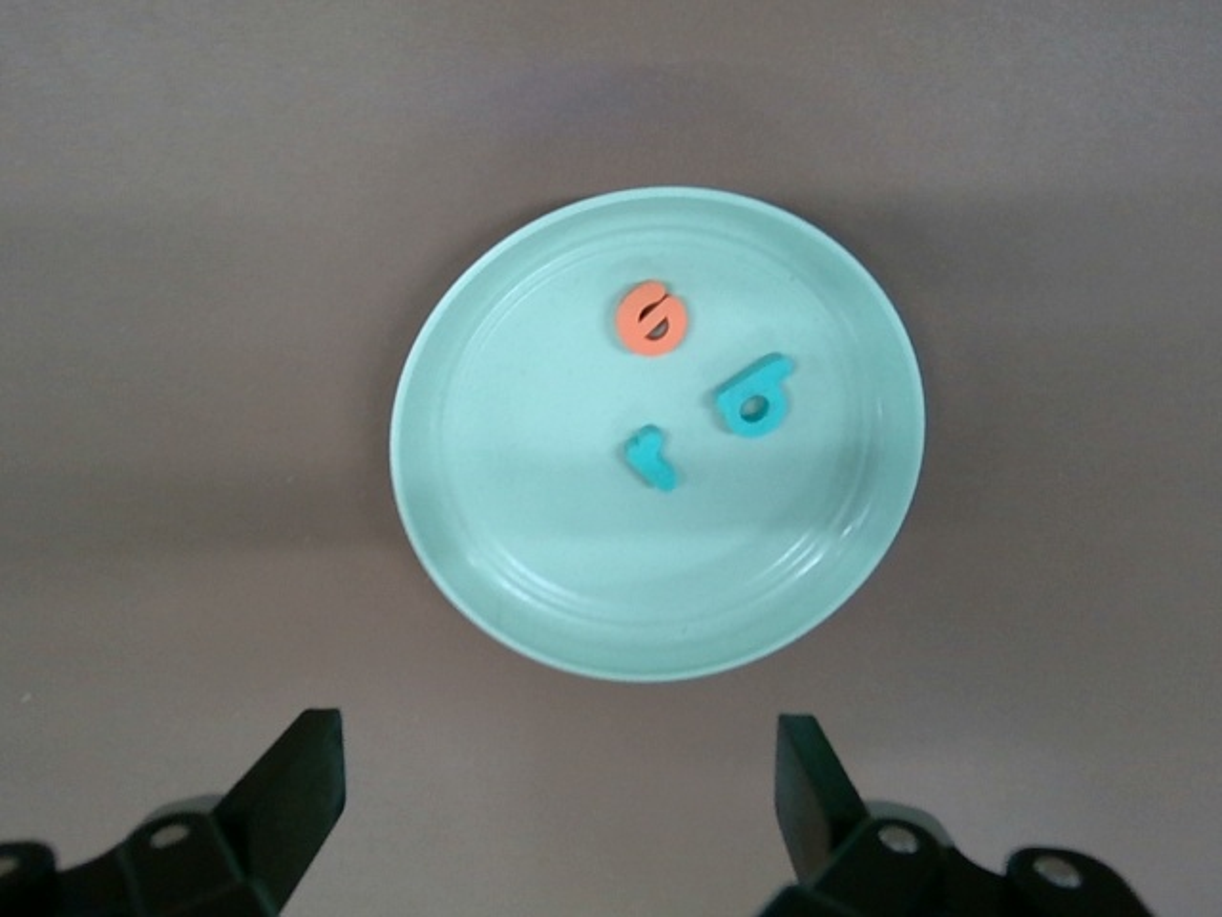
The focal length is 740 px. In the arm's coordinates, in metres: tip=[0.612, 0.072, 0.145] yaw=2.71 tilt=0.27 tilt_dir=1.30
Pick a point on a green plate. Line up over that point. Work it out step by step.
Green plate: pixel (476, 554)
Spot straight below the gripper: (568, 475)
Error right in the image ~ -0.038 m
Error up in the image ~ -0.031 m
Image right, in the arm's axes = (cos(yaw), sin(yaw)) = (cos(2.71), sin(2.71)) = (-0.908, 0.418)
Image up, in the arm's axes = (-sin(yaw), cos(yaw)) = (-0.418, -0.908)
Move = error right * image right + error up * image up = -0.038 * (-0.908, 0.418) + (-0.031) * (-0.418, -0.908) = (0.047, 0.012) m
Goal = tip + move = (0.612, 0.072) + (0.047, 0.012) = (0.659, 0.084) m
Length of the move = sqrt(0.047**2 + 0.012**2) = 0.049 m
Lined up before moving (within 0.02 m)? 0.049 >= 0.02, so no
